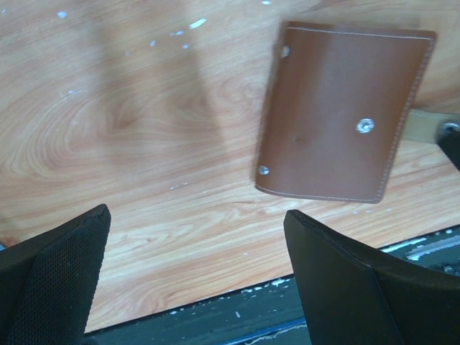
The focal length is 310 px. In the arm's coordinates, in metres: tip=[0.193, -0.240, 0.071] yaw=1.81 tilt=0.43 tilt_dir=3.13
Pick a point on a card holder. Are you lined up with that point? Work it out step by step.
Card holder: pixel (348, 78)
Going straight down, the gripper lands at: (188, 161)
Offset right in the picture ~ 0.086 m
Offset up in the picture ~ 0.057 m
Picture right, in the arm's axes = (cos(yaw), sin(yaw)) = (cos(1.81), sin(1.81)) = (-0.237, 0.972)
Picture up, in the arm's axes = (-sin(yaw), cos(yaw)) = (-0.972, -0.237)
Move = offset right * picture right + offset up * picture up = 0.086 * (-0.237, 0.972) + 0.057 * (-0.972, -0.237) = (-0.076, 0.070) m
New position = tip + move = (0.193, -0.240) + (-0.076, 0.070) = (0.117, -0.170) m
Length of the move = sqrt((-0.076)**2 + 0.070**2) = 0.103 m
Lined up (within 0.02 m)? 0.103 >= 0.02, so no
